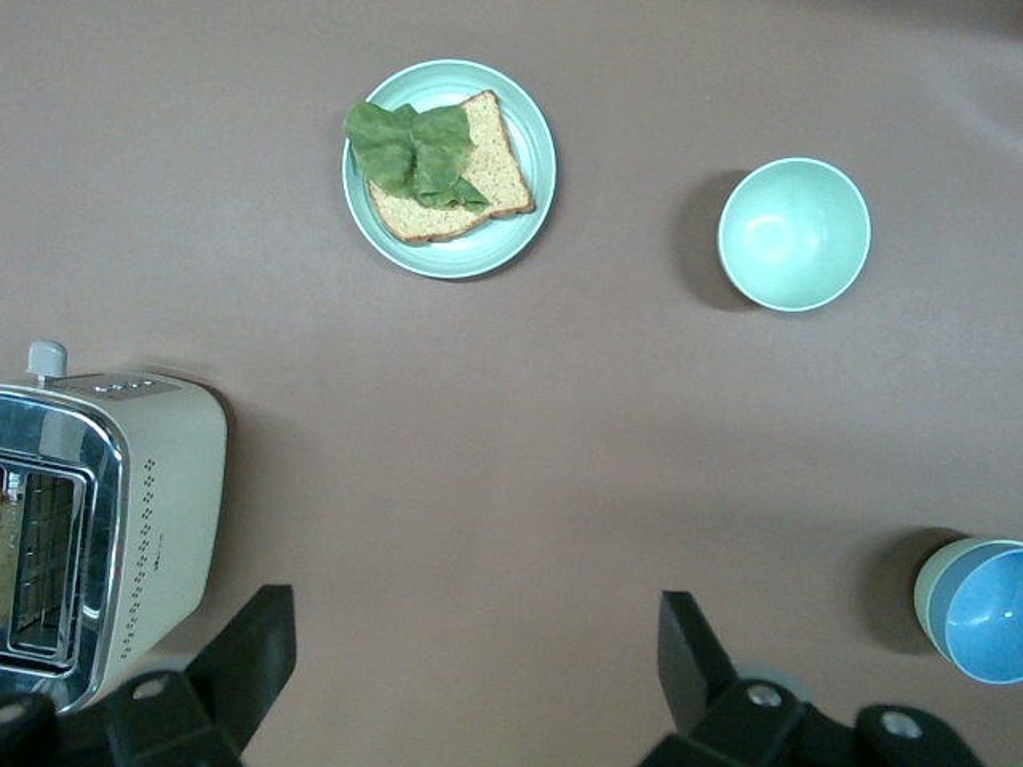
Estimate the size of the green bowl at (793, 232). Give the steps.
True size ~ 13.6 cm
Edge pixels: (794, 158), (794, 310)
Size in the image = 310 - 158 = 152 px
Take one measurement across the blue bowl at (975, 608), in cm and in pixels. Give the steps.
True size ~ 12.1 cm
Edge pixels: (975, 548), (975, 678)
Size in the image = 678 - 548 = 130 px
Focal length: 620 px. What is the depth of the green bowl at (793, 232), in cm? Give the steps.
Distance = focal length * true size / size in the image = 620 * 13.6 / 152 = 55.5 cm
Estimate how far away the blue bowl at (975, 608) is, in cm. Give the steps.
Distance = focal length * true size / size in the image = 620 * 12.1 / 130 = 57.7 cm
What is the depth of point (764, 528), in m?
0.63
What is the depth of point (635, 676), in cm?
64.6
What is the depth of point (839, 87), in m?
0.59
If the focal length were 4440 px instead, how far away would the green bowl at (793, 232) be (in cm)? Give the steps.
Distance = focal length * true size / size in the image = 4440 * 13.6 / 152 = 397.3 cm
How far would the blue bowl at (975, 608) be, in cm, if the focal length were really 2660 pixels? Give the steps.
Distance = focal length * true size / size in the image = 2660 * 12.1 / 130 = 247.6 cm
